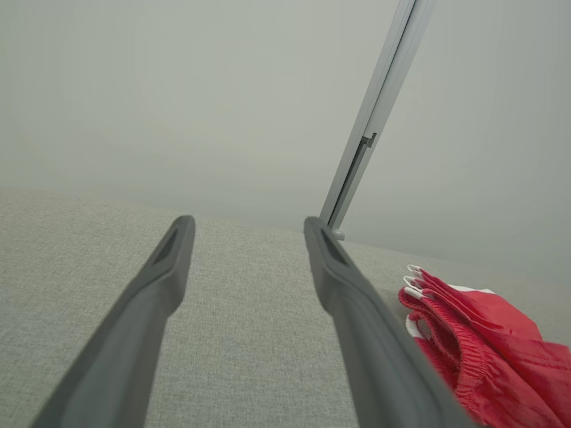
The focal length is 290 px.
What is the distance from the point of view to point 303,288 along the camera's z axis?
32.6 cm

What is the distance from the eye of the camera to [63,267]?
254 millimetres

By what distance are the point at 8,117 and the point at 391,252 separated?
856 mm

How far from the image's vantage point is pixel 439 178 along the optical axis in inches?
29.66

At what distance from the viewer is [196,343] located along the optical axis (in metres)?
0.23

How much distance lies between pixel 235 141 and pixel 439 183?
0.52 meters

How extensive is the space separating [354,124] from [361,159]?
0.09 meters

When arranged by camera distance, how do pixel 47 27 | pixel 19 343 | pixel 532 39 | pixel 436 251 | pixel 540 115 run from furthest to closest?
pixel 436 251 > pixel 540 115 > pixel 532 39 > pixel 47 27 > pixel 19 343

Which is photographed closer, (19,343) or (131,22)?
(19,343)

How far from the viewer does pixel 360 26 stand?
22.76 inches

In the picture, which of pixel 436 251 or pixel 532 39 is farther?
pixel 436 251

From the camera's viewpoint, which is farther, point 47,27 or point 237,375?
point 47,27

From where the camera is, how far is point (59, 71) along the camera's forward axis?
0.55 metres

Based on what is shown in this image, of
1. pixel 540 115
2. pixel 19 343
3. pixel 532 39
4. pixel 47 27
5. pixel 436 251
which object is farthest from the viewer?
pixel 436 251

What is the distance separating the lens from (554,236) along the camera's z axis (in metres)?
0.87

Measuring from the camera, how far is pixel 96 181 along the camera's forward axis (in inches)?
26.32

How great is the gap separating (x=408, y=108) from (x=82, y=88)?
28.31 inches

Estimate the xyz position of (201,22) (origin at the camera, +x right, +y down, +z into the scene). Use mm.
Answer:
(-165, -381, 544)

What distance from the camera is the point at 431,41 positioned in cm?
60.6

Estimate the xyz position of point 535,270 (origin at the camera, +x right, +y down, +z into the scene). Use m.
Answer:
(0.754, 0.170, 0.922)

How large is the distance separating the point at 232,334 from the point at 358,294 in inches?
7.77

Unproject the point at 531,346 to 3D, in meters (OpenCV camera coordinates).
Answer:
(0.187, 0.101, 0.231)

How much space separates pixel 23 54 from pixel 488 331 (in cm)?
87.9
